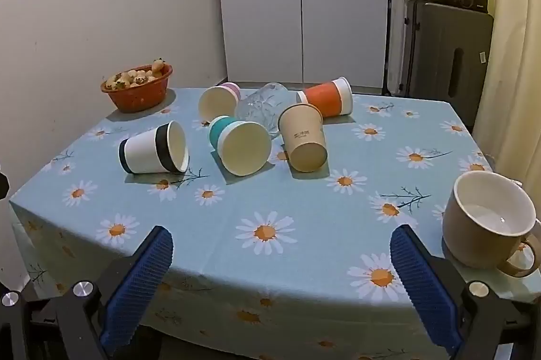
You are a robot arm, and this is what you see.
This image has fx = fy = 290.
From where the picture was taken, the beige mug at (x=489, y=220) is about 261 millimetres away.
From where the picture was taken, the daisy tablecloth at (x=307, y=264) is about 272 millimetres away.
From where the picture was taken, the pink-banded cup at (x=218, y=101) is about 518 millimetres away.
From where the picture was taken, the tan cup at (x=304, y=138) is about 378 millimetres away.
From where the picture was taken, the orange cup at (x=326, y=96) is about 505 millimetres away.
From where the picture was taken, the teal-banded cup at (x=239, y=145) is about 380 millimetres away.
